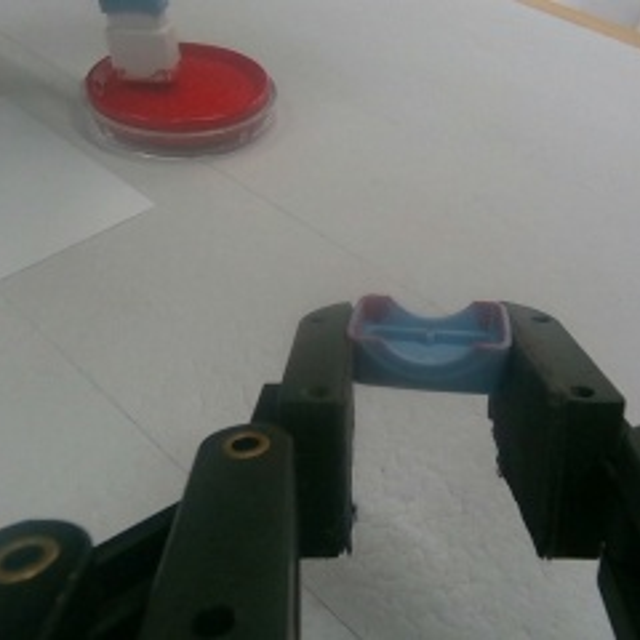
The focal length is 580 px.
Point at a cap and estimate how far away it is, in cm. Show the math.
Position in the image: (428, 348)
Edges: (349, 339), (506, 349)
Apparent size = sqrt((506 - 349)^2 + (349 - 339)^2) = 157 px
Actual size: about 2.3 cm
Distance = focal length * actual size / apparent size = 580 * 2.3 / 157 = 8.5 cm
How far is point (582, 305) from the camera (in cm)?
19.9
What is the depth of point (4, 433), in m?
0.142
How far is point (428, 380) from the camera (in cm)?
8.1
